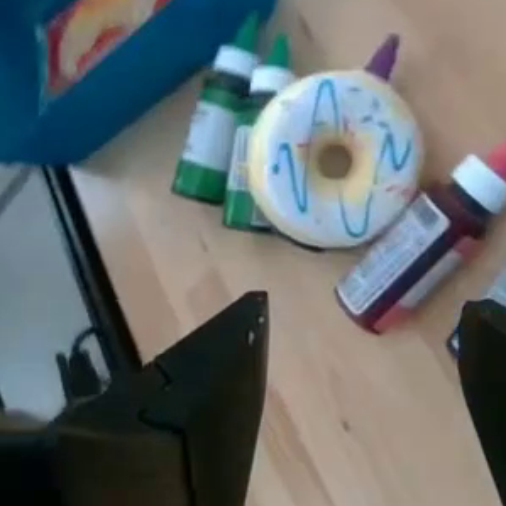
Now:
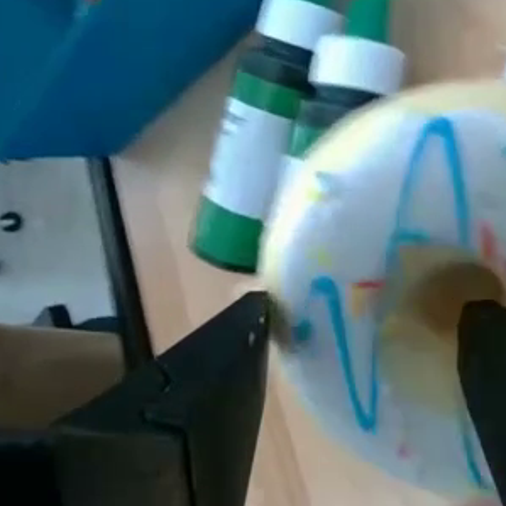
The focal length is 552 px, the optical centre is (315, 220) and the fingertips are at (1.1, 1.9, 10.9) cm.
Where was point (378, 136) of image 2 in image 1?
[305, 86]
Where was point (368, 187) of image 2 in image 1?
[302, 103]
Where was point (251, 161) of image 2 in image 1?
[213, 135]
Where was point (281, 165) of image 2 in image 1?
[234, 134]
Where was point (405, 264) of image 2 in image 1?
[316, 136]
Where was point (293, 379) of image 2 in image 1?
[270, 191]
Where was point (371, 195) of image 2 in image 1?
[303, 107]
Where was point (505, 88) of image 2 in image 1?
[349, 73]
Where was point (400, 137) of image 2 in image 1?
[313, 86]
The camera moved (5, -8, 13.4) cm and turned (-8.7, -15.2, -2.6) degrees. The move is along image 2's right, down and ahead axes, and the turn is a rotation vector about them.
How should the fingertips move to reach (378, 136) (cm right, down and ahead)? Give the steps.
In image 1: (305, 86)
Lens distortion: small
Without the rotation = (305, 86) rotated by (8.7, 15.2, 2.6) degrees = (467, -10)
Shift in y = -10 − 136 = -146 px
Pixels from centre = -10 − 220 = -230 px
Depth = (focal length × move down − pixels from centre × move ahead) ÷ shift = (552 × (-8) − (-230) × 13.4) ÷ (-146) = (-4416 − (-3082)) ÷ (-146) = -1334 ÷ (-146) = 9.1 cm
Right of the camera = (x − centre x) × depth ÷ focal length = (378 − 315) × 9.1 ÷ 552 = 1.0 cm
Down from the camera = (y − centre y) × depth ÷ focal length = (136 − 220) × 9.1 ÷ 552 = -1.4 cm
Offset = (right, down, depth) − fingertips = (1.0, -1.4, 9.1) − (1.1, 1.9, 10.9) = (-0.1, -3.3, -1.8) cm
Between the fingers? no
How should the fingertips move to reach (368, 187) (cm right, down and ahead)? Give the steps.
In image 1: (302, 103)
Lens distortion: small
Without the rotation = (302, 103) rotated by (8.7, 15.2, 2.6) degrees = (462, 9)
Shift in y = 9 − 187 = -178 px
Pixels from centre = 9 − 220 = -211 px
Depth = (focal length × move down − pixels from centre × move ahead) ÷ shift = (552 × (-8) − (-211) × 13.4) ÷ (-178) = (-4416 − (-2827.4)) ÷ (-178) = -1588.6 ÷ (-178) = 8.9 cm
Right of the camera = (x − centre x) × depth ÷ focal length = (368 − 315) × 8.9 ÷ 552 = 0.9 cm
Down from the camera = (y − centre y) × depth ÷ focal length = (187 − 220) × 8.9 ÷ 552 = -0.5 cm
Offset = (right, down, depth) − fingertips = (0.9, -0.5, 8.9) − (1.1, 1.9, 10.9) = (-0.2, -2.4, -2.0) cm
Between the fingers? no
